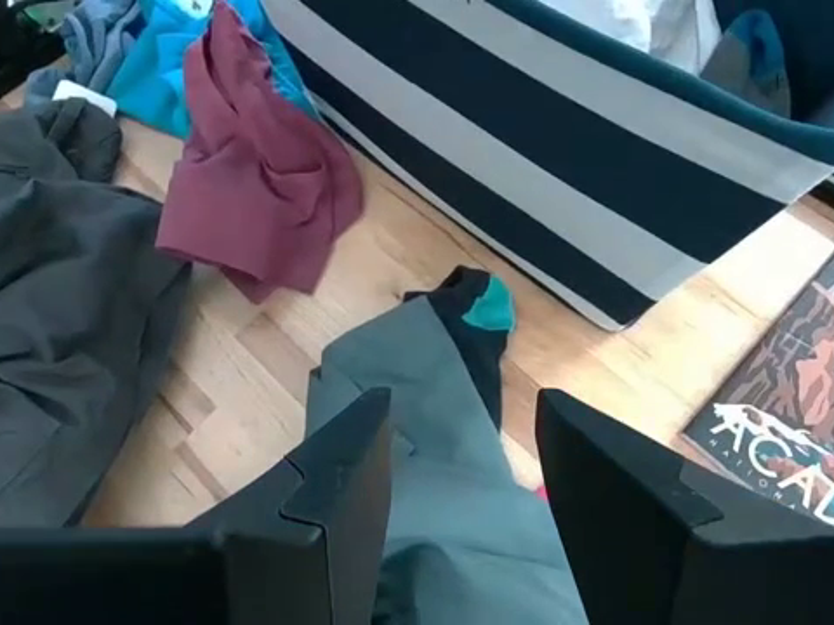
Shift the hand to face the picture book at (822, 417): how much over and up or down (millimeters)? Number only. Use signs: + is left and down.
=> (-270, +146)
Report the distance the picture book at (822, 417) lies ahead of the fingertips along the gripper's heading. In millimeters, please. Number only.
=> 239
